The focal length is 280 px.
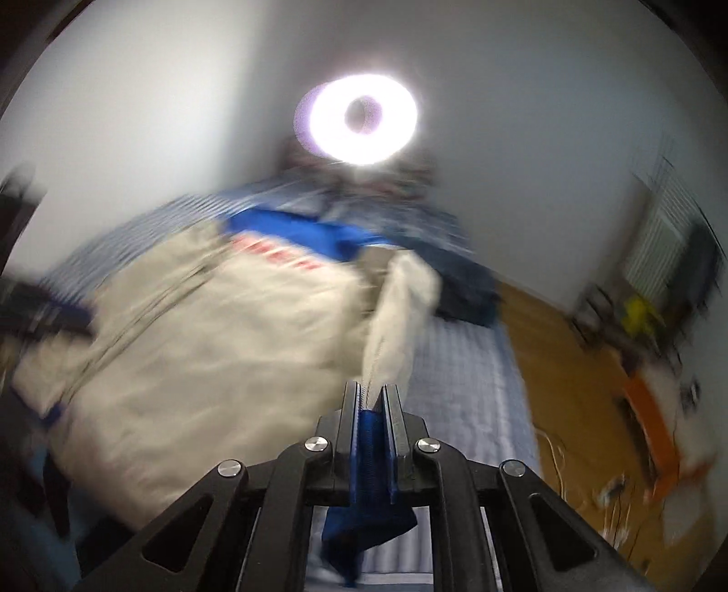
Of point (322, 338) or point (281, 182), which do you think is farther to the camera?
point (281, 182)

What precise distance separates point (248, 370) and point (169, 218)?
56.9 centimetres

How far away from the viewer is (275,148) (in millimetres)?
1149

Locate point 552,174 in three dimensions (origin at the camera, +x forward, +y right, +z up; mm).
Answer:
(1395, 1287, 957)

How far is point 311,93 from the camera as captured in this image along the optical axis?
3.774 ft

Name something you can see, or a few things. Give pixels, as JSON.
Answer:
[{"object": "blue cuff", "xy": [371, 437]}]

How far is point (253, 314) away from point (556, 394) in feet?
4.06

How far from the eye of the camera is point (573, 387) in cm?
107.8

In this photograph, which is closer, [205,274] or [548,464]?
[205,274]

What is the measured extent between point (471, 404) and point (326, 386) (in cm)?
22.2

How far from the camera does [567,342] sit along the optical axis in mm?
1446

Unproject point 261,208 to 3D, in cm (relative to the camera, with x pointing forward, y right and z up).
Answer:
(70.2, -28.0, 29.7)

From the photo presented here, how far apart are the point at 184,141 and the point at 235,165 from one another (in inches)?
13.25

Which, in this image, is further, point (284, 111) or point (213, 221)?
point (284, 111)

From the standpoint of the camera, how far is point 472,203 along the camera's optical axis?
65.39 inches

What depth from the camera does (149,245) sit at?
47.4 centimetres

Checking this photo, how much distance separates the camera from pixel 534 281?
1.84 metres

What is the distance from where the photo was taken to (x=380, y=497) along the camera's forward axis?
7.5 centimetres
